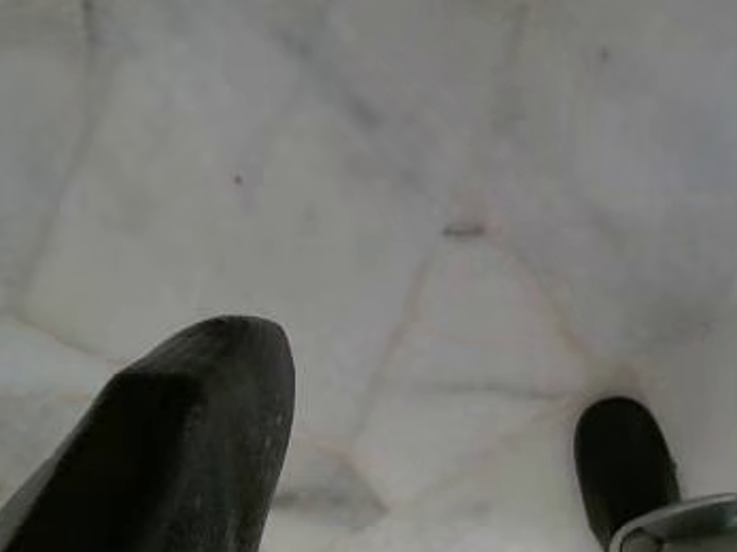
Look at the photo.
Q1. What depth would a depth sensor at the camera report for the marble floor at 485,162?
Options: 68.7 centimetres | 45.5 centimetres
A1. 68.7 centimetres

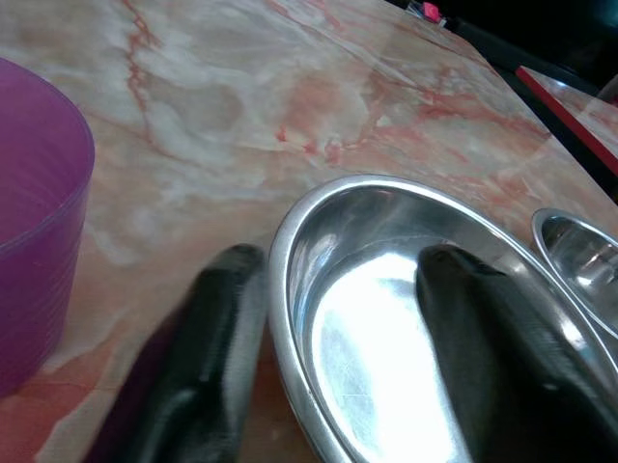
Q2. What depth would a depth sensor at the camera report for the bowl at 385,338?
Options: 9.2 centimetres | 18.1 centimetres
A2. 18.1 centimetres

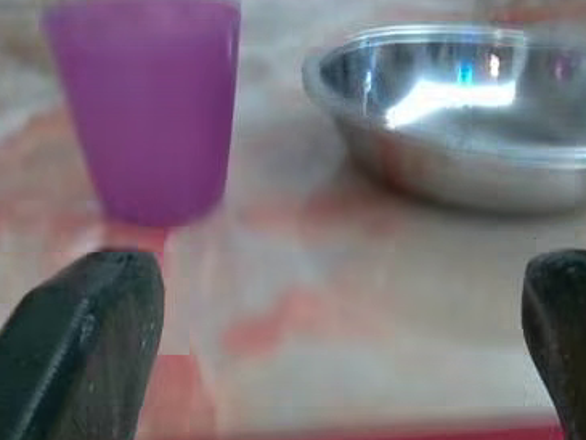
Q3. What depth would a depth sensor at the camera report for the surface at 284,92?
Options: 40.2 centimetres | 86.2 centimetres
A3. 40.2 centimetres

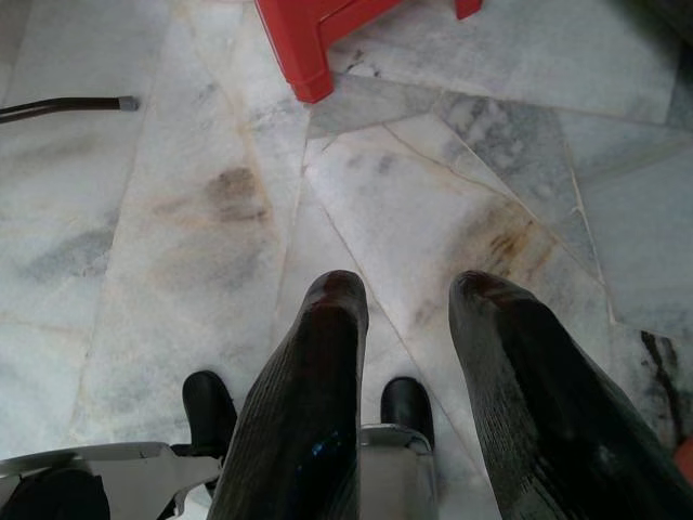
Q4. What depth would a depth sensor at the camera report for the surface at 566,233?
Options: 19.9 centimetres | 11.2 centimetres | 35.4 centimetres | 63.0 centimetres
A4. 63.0 centimetres

